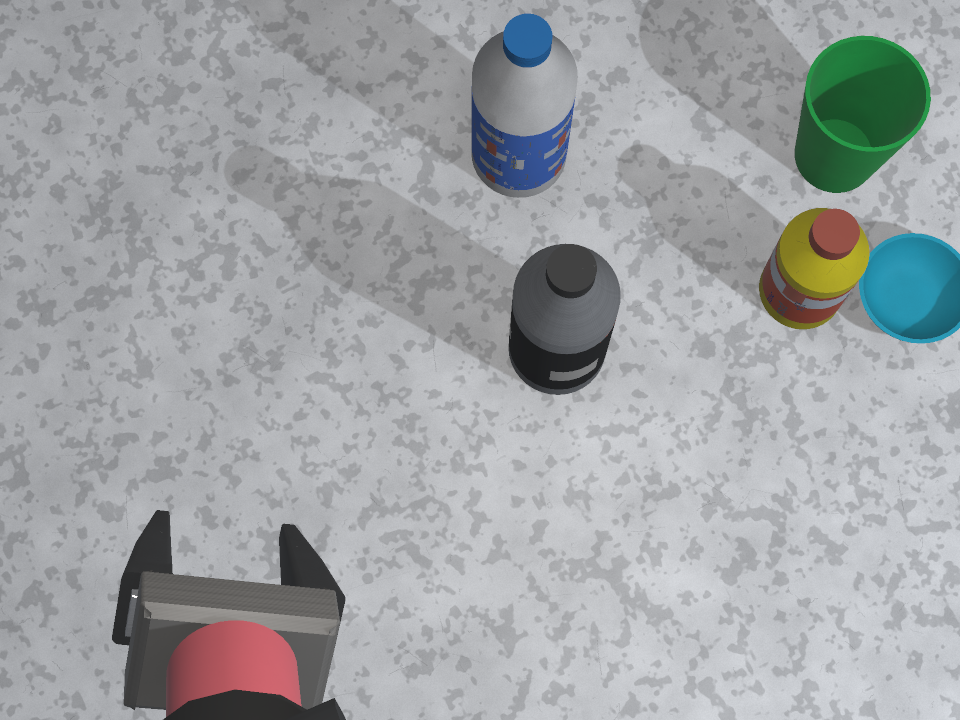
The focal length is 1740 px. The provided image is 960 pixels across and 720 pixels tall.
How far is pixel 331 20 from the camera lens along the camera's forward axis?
1.268 metres

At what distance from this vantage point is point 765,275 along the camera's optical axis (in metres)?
1.189

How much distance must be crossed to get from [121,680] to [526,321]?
0.358 m

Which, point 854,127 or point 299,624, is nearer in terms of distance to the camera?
point 299,624

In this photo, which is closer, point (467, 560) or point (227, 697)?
point (227, 697)

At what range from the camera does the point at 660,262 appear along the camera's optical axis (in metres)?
1.221

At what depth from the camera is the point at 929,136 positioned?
1247 millimetres

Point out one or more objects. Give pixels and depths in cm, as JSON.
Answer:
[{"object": "bottle", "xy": [562, 318], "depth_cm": 106.2}]

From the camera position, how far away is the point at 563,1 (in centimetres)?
127.3

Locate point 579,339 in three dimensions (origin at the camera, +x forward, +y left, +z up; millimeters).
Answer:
(1075, -61, 13)

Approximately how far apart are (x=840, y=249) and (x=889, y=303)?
131 millimetres

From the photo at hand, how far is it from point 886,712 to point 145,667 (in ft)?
1.886

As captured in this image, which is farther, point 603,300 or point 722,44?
point 722,44

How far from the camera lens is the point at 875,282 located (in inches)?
47.64

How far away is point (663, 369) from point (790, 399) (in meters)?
0.089

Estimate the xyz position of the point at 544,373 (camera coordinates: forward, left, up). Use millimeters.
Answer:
(1147, -42, -9)

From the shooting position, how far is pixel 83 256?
1219mm

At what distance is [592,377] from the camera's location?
3.893 feet
